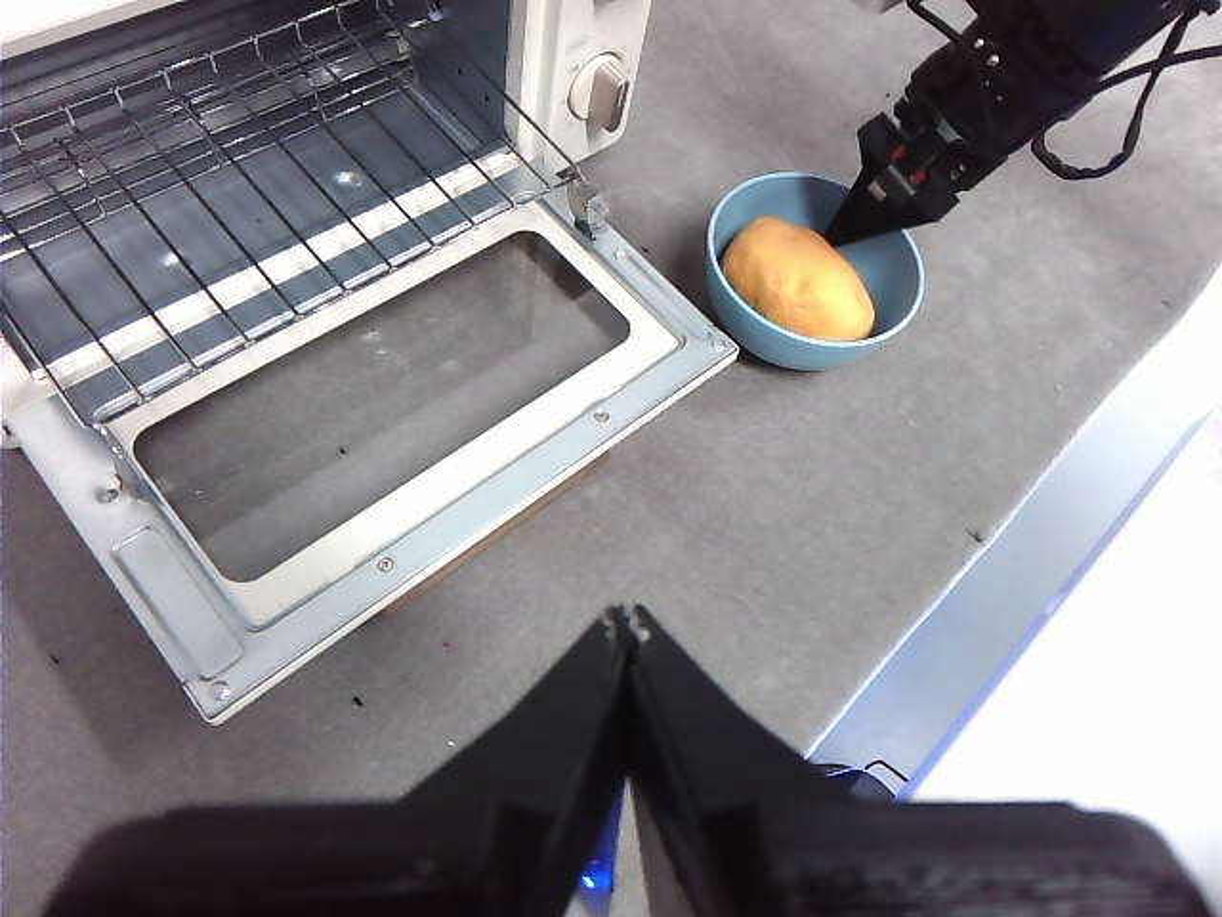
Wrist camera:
Input: If the oven door at x=384, y=446 were mistakenly moved to exactly where the potato at x=800, y=281 is, would it shift to the right or left?
Output: Right.
Input: To crop the oven door at x=384, y=446 out of the photo while keeping the potato at x=800, y=281, which edge should you trim from: bottom or top?
Output: Bottom.
Input: If tape were laid horizontally from the left edge of the picture, which would it reach using less tape, the potato at x=800, y=281 or the oven door at x=384, y=446?
Output: The oven door.
Input: To crop the oven door at x=384, y=446 out of the photo while keeping the potato at x=800, y=281, which edge should you trim from: top or bottom?
Output: Bottom.
